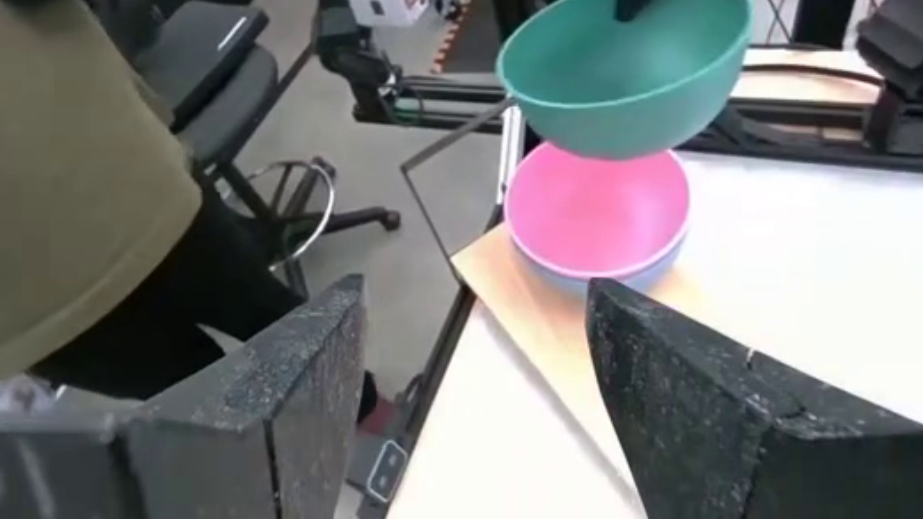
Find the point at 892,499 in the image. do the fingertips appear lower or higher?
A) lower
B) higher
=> B
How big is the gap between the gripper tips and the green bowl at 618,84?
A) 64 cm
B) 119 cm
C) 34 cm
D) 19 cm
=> C
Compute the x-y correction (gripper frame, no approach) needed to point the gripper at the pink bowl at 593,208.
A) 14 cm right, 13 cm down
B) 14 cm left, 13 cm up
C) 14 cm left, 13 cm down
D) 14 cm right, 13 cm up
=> A
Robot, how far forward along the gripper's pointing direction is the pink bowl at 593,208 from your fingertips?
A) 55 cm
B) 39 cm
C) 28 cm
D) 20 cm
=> B
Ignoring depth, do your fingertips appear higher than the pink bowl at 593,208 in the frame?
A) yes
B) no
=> B
